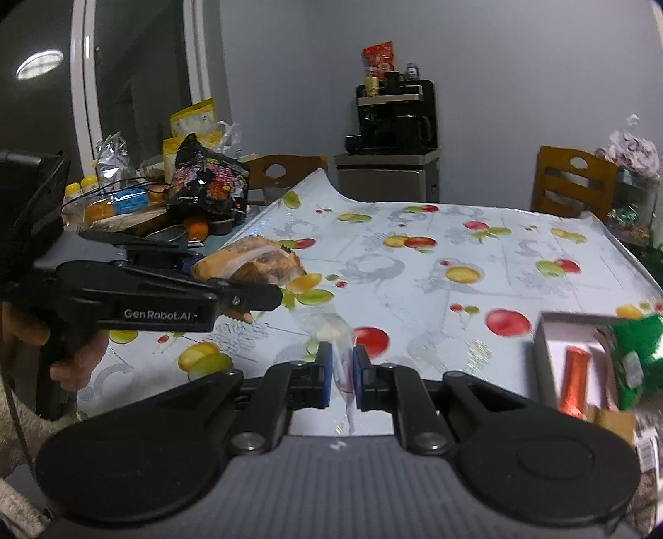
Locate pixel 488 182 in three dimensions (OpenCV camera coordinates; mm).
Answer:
(749, -472, 1358)

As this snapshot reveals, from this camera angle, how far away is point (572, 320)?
0.262 metres

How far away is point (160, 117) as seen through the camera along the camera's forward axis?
44.58 inches

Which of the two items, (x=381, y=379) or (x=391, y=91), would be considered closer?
(x=381, y=379)

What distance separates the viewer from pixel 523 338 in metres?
0.303

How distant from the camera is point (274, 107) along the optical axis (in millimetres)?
1366

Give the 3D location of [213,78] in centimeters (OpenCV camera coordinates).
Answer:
(-55.8, -88.8, 108.6)

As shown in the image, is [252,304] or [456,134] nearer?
[252,304]

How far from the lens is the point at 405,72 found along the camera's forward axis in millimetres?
1250

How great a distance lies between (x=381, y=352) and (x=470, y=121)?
1382 mm

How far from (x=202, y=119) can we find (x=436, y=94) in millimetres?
1088

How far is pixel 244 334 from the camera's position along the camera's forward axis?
0.376m

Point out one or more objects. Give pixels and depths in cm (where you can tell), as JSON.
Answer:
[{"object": "small white candy", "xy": [332, 330]}, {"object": "orange-red stick", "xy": [574, 379], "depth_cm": 21.8}]

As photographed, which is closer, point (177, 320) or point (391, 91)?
point (177, 320)

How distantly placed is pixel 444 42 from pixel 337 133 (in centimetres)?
79.2

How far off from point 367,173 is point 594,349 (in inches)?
44.78

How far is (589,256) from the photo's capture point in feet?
1.436

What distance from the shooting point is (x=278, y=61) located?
1290 mm
